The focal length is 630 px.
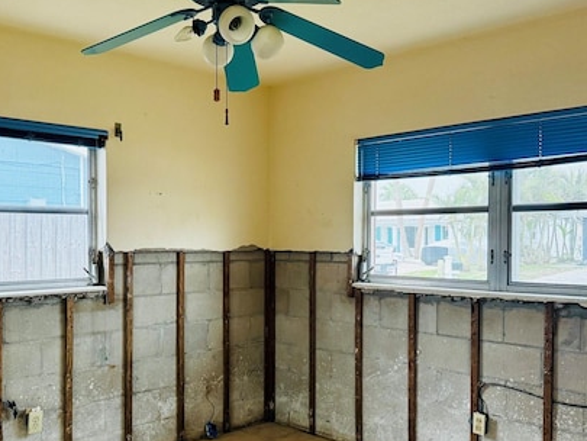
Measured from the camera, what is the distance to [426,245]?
4.01 m

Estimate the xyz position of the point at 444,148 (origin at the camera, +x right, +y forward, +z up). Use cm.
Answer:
(89, 387, 43)

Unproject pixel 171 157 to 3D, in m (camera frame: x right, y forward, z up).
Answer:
(-0.82, 4.20, 0.42)

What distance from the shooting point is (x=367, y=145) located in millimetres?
4250

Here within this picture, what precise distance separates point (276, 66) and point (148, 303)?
70.8 inches

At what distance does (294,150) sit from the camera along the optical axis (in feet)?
15.4

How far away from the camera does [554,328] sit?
3403 mm

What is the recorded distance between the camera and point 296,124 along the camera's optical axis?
15.4 ft

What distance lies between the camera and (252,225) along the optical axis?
15.5 ft

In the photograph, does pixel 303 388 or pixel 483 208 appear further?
pixel 303 388

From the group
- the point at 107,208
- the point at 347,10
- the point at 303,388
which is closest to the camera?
the point at 347,10

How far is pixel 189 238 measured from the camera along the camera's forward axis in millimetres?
4289

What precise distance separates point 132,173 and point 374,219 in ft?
5.37

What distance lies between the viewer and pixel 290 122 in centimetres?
472

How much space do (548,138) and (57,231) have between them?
279cm

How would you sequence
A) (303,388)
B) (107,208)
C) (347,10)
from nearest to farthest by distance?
(347,10) → (107,208) → (303,388)

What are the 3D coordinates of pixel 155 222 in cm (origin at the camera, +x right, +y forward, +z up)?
(-91, 409, -1)

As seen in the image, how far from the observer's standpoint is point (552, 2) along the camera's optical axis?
3212 millimetres

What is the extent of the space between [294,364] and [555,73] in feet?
8.38

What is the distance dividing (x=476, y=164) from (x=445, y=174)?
0.20 meters

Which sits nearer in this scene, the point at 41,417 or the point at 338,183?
the point at 41,417

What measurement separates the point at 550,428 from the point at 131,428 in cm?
245

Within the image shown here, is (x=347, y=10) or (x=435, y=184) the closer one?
(x=347, y=10)
